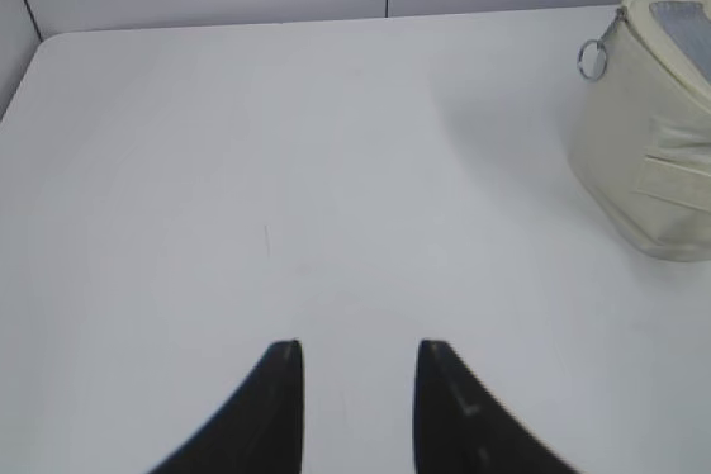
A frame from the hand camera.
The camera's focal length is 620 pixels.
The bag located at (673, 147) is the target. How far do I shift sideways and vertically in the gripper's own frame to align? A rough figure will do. right: 8 in and down: 1 in
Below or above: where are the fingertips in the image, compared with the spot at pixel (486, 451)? above
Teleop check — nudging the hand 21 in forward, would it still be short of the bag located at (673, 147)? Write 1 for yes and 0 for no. 0
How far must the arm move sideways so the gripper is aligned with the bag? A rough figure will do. right: 8 in
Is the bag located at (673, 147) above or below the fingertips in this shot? above
